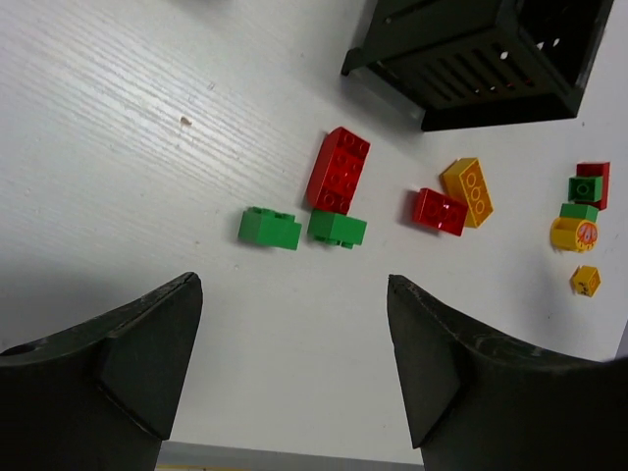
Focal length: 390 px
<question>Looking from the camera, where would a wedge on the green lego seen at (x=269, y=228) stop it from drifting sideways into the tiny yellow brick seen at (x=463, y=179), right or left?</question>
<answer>right</answer>
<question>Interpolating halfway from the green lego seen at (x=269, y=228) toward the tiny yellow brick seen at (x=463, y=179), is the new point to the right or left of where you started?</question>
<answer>right</answer>
